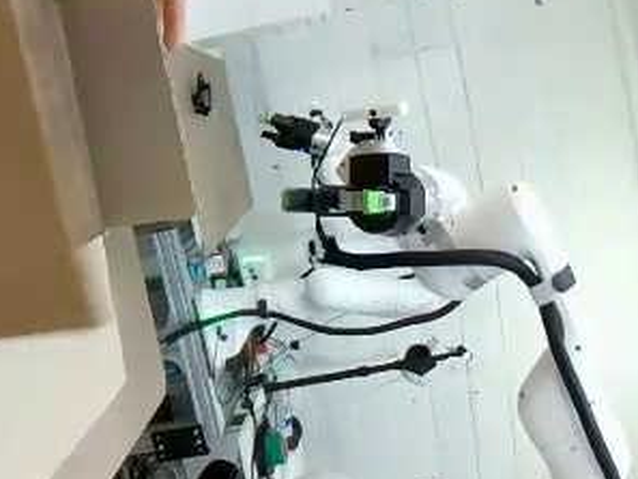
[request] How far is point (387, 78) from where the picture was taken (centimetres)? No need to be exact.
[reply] 350 centimetres.
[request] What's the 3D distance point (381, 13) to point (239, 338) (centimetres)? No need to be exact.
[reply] 196 centimetres.
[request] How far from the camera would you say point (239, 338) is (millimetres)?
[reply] 2064 millimetres.
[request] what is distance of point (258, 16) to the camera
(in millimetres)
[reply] 2301 millimetres.
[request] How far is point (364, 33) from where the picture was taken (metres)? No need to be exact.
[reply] 3.47 metres.
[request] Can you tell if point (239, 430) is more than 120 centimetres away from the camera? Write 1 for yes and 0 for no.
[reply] 1
